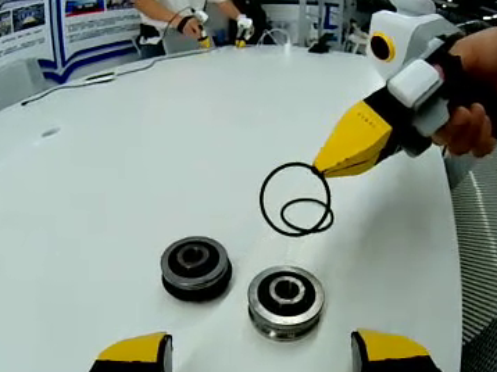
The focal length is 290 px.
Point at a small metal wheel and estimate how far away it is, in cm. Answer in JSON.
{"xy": [197, 268], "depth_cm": 16.3}
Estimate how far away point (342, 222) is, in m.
0.231
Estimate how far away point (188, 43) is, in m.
1.450
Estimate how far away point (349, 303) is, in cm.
16.6
